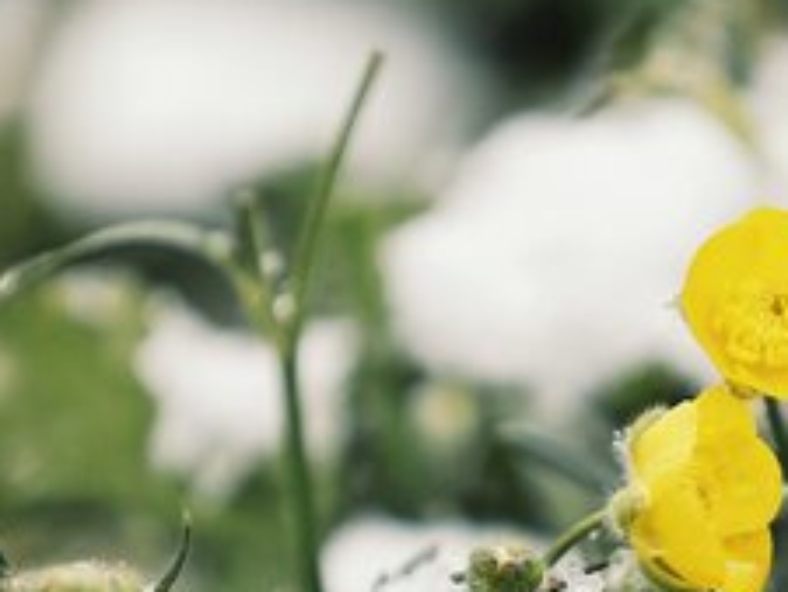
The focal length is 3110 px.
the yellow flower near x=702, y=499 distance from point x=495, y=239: 14.7 centimetres
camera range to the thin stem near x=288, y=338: 35.1 centimetres
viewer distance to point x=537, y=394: 42.7 centimetres
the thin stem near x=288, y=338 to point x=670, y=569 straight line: 6.4 centimetres
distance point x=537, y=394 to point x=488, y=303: 1.7 centimetres
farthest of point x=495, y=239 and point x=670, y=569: point x=495, y=239
